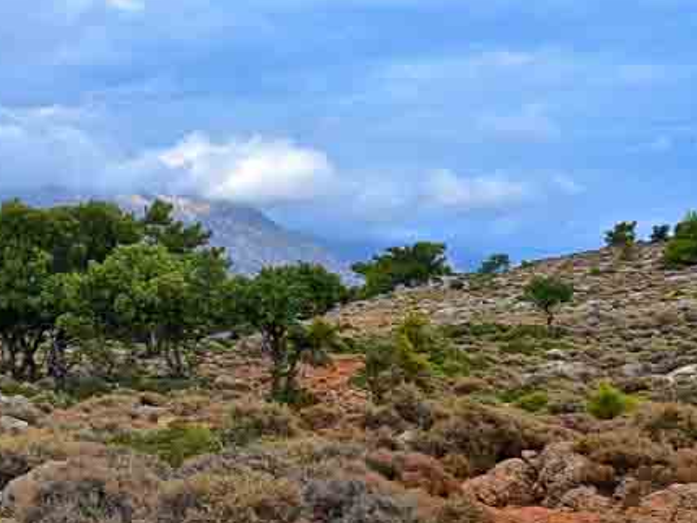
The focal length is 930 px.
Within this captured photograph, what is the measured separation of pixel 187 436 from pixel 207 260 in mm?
22875

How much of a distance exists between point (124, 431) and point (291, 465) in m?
6.93

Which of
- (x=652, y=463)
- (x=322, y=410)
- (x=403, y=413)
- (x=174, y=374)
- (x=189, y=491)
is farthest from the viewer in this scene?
(x=174, y=374)

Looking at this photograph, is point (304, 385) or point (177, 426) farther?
point (304, 385)

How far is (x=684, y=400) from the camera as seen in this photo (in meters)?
22.6

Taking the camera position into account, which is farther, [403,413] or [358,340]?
[358,340]

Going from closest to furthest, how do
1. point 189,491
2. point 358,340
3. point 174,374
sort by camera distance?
point 189,491 < point 174,374 < point 358,340

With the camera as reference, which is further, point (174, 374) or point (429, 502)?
point (174, 374)

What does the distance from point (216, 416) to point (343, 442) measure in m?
8.05

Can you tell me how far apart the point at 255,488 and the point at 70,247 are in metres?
33.8

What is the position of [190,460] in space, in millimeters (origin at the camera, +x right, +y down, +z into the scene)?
(-1785, 2253, 10258)

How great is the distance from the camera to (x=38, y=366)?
36.4 meters

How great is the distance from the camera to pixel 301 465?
9.99 meters

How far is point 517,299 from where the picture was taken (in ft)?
202

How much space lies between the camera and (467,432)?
12932 mm

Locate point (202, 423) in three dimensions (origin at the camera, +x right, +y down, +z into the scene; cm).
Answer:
(-290, 321, 1801)

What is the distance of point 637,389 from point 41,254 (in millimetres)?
21688

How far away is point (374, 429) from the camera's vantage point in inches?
545

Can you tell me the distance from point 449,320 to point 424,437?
141ft

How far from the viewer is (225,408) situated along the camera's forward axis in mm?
20786

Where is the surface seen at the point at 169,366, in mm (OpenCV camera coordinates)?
(-6955, 4086, 35279)

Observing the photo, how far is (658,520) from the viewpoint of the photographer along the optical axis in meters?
9.50

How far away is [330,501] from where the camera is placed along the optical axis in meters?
8.54
